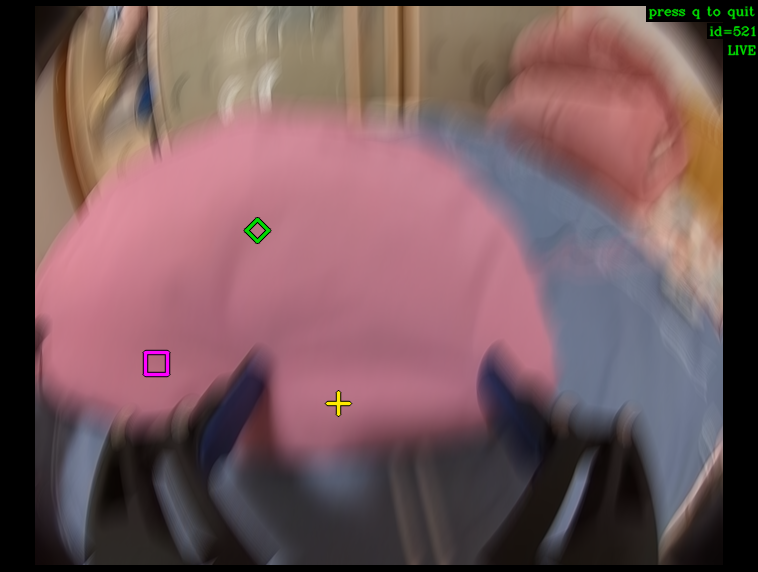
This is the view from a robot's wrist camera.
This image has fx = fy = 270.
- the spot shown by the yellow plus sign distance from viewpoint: 105 millimeters.
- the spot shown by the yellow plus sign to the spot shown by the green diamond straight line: 95 millimeters.
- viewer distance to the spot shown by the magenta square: 99 millimeters.
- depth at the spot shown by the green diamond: 128 millimeters.
